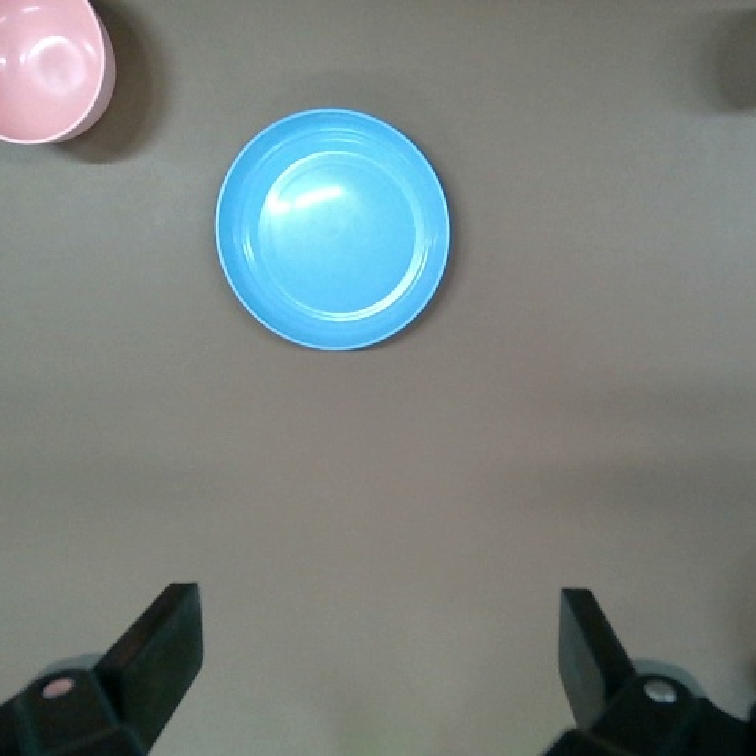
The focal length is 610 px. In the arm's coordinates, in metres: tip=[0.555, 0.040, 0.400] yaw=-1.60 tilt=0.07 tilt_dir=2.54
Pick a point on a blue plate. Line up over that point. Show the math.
Blue plate: at (334, 227)
Where the gripper would land: (426, 370)
Offset right in the image ≈ -0.077 m
Offset up in the image ≈ 0.127 m
Image right, in the arm's axes = (cos(yaw), sin(yaw)) = (cos(-1.60), sin(-1.60)) = (-0.029, -1.000)
Image up, in the arm's axes = (-sin(yaw), cos(yaw)) = (1.000, -0.029)
Move = offset right × image right + offset up × image up = -0.077 × (-0.029, -1.000) + 0.127 × (1.000, -0.029) = (0.129, 0.073) m
Goal = tip + move = (0.555, 0.040) + (0.129, 0.073) = (0.684, 0.113) m
Distance to move = √(0.129² + 0.073²) = 0.148 m
Lined up before moving (within 0.02 m)? 0.148 ≥ 0.02, so no
